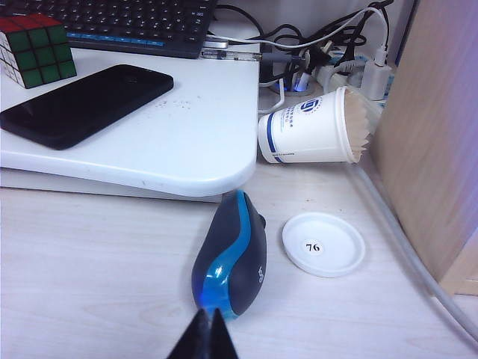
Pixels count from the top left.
Query: A robot ignoring depth compares the image sizes of the paper cup at (314, 126) and the blue-and-black mouse at (231, 255). Would it underestimate or overestimate the true size of the blue-and-black mouse at (231, 255) relative to the paper cup at (314, 126)?
Result: overestimate
Query: In a mirror-image copy of this picture, where would the paper cup at (314, 126) be relative to the blue-and-black mouse at (231, 255): right or left?
Result: left
Query: Horizontally in the camera view, the space between the blue-and-black mouse at (231, 255) and the paper cup at (314, 126) lies on which side of the blue-and-black mouse at (231, 255), right or left?
Result: right
Query: If the gripper traveled in a straight line from the camera to each object, which trip would be longer, the paper cup at (314, 126) or the blue-and-black mouse at (231, 255)?
Result: the paper cup
